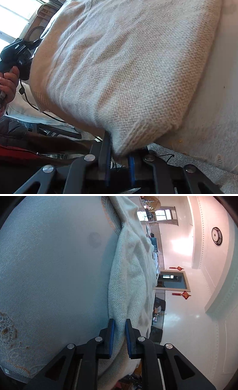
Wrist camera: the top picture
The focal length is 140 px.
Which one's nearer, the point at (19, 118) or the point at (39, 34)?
point at (19, 118)
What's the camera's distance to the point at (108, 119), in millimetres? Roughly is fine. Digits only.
102
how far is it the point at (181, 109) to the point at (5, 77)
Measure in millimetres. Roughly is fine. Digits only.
360
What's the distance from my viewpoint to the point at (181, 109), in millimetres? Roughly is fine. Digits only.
83
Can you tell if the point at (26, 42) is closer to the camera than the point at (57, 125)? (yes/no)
Yes
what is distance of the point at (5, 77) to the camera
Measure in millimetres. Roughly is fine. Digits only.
241
